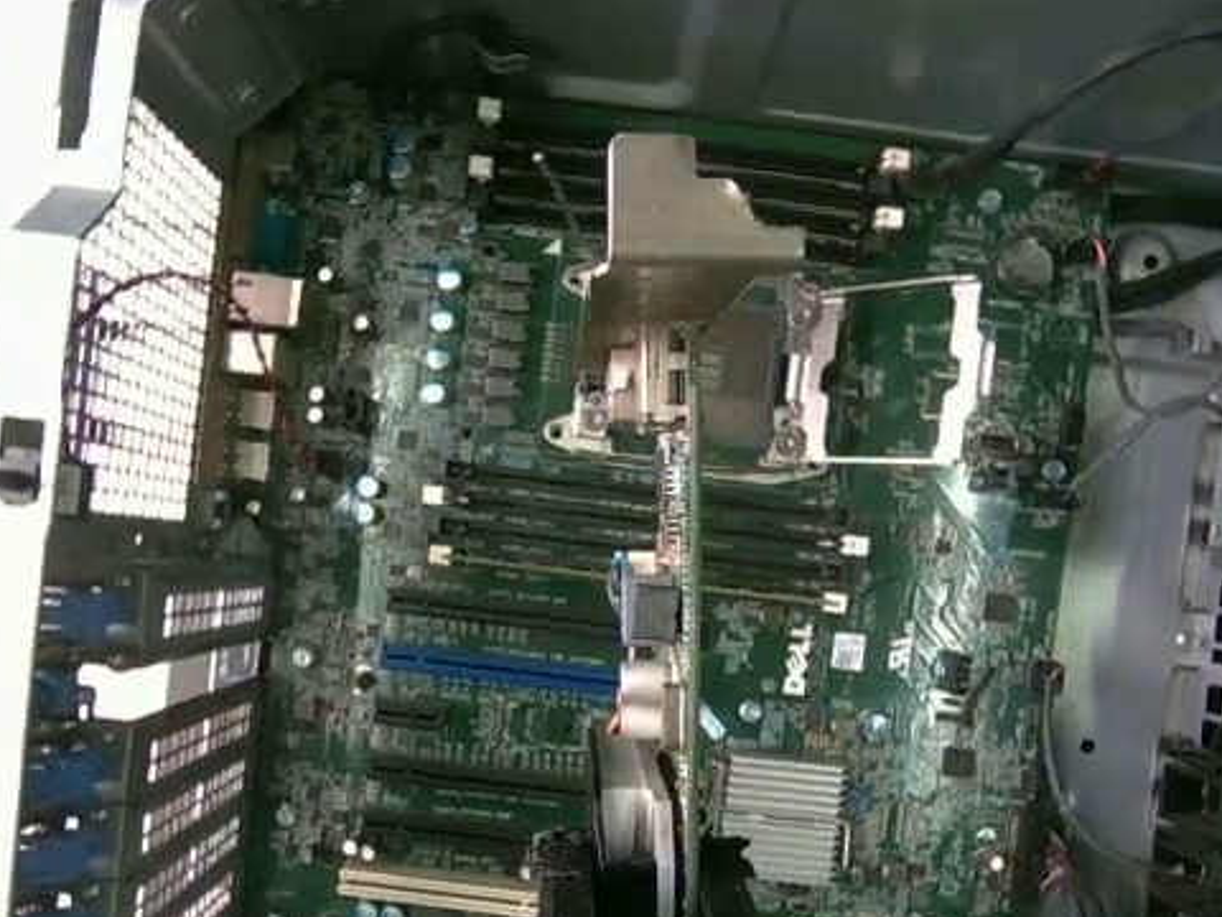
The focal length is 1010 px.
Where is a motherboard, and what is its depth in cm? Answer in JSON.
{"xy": [446, 477], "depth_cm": 35.6}
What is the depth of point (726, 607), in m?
0.364
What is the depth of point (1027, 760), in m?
0.364
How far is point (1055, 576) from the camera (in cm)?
36.3
